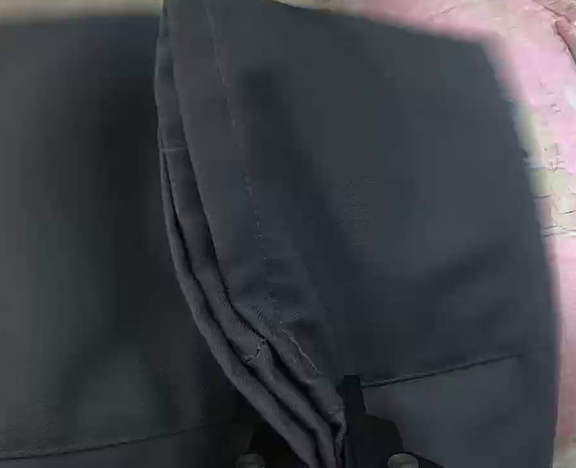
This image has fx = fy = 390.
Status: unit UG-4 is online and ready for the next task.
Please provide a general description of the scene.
A dark grey cloth garment with stitched seams, which resembles a pair of trousers, fills most of the view. Its layered folds gather toward a black gripper at the bottom edge. A pink and pale patterned surface is visible behind it along the top and right.
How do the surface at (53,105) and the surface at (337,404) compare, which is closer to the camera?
The surface at (337,404).
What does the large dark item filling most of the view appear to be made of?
Woven fabric
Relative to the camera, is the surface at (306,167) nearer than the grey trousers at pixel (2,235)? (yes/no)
No.
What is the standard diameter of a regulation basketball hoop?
A regulation basketball hoop has an inner diameter of 18 inches, or about 46 centimetres.
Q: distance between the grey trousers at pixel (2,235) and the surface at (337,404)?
Approximately 11.5 centimetres.
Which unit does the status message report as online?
The status message reports that unit UG-4 is online.
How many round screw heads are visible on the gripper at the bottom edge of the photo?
Two round screw heads are visible on the gripper.
